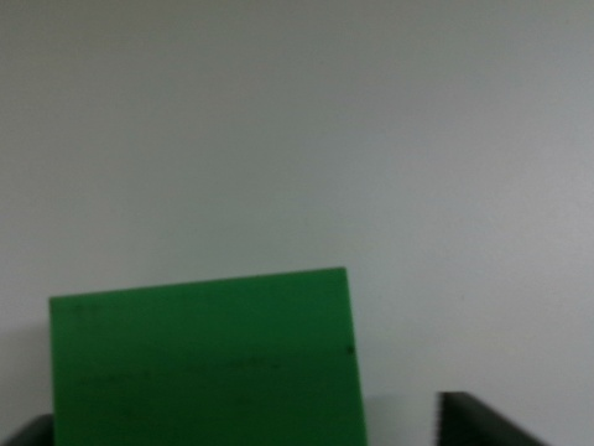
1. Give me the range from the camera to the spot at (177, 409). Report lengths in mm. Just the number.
101
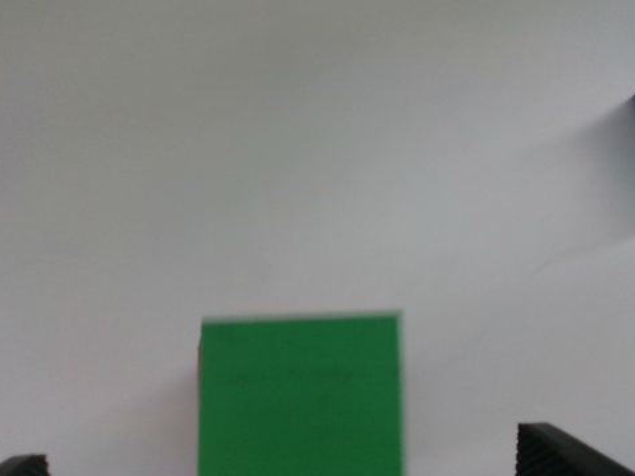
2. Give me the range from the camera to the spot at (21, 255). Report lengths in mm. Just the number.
227
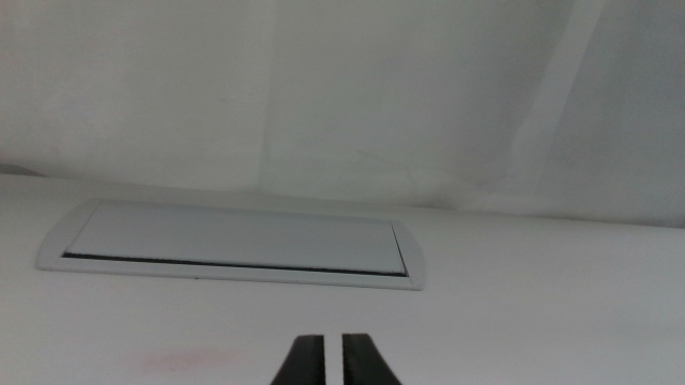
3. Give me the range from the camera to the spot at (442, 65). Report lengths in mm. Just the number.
491
